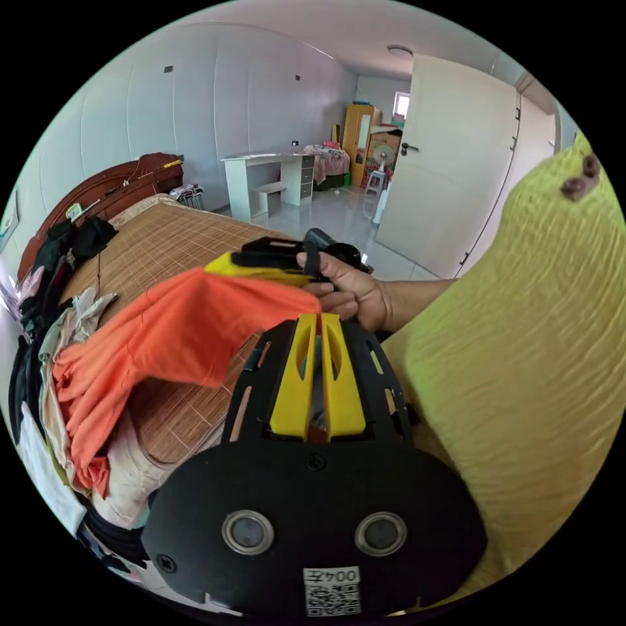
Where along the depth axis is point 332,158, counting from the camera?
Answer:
3.15 m.
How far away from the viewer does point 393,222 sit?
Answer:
1.93 m.
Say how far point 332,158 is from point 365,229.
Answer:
2.36 m.
